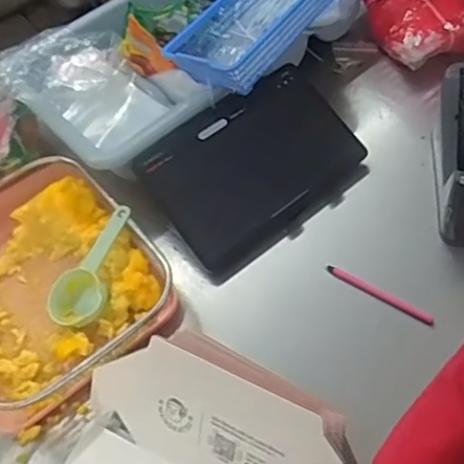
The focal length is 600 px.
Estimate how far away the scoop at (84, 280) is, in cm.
68.5
